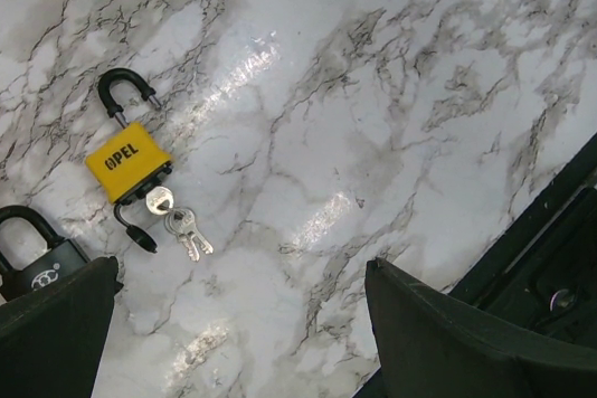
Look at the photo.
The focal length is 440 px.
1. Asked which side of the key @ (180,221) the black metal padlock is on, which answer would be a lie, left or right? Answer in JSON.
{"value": "right"}
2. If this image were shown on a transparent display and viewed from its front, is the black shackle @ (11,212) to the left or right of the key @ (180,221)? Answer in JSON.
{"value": "left"}
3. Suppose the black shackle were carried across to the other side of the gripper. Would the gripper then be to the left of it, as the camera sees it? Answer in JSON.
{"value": "yes"}
